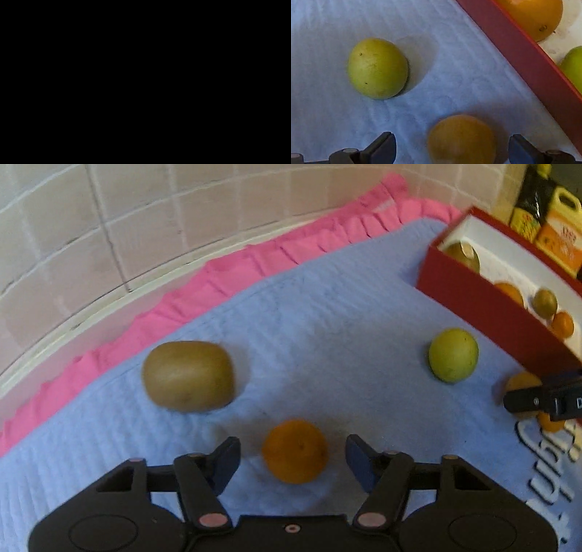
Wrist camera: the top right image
The true width of the green fruit located at (377, 68) is 48 millimetres.
Of the green fruit located at (377, 68) and the brown kiwi located at (461, 148), the more remote from the camera is the green fruit.
Between the blue mat located at (318, 9) and the red box located at (523, 37), the nearer to the camera turns out to be the red box.
